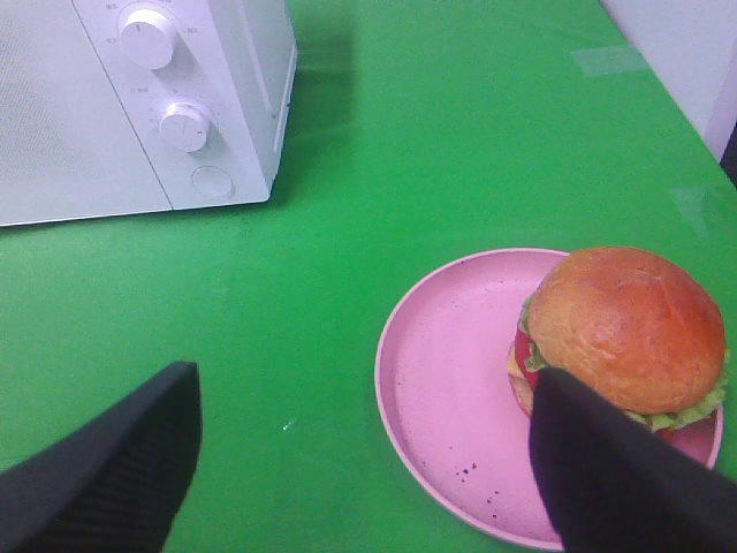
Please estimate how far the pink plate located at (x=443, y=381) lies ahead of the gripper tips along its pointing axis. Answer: 242 millimeters
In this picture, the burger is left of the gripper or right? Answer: right
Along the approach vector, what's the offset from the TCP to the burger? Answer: 158 millimeters
